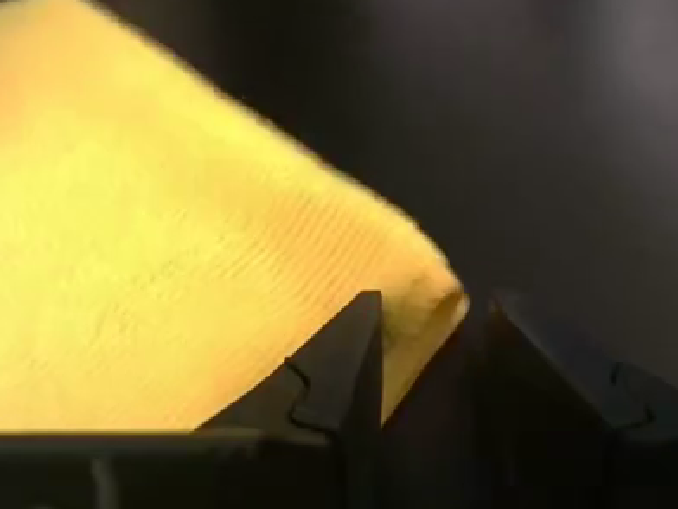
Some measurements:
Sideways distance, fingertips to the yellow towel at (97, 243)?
Left 7.2 centimetres
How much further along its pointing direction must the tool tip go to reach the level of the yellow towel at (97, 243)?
Around 1.4 centimetres
